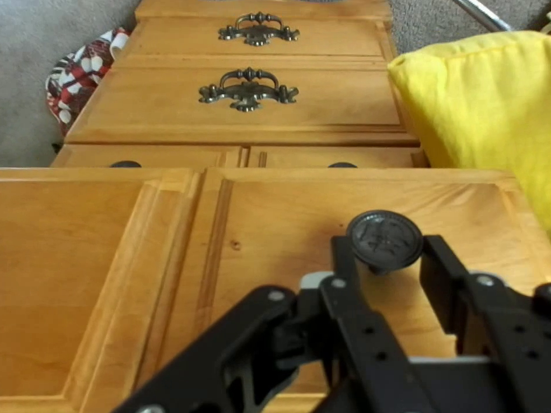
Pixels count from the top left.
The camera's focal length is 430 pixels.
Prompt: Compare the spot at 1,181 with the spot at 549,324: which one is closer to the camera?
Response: The spot at 549,324.

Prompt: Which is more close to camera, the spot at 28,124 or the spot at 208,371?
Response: The spot at 208,371.

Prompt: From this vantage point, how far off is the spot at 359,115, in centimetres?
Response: 44.0 centimeters.

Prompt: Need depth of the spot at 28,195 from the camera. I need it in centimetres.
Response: 21.4 centimeters.

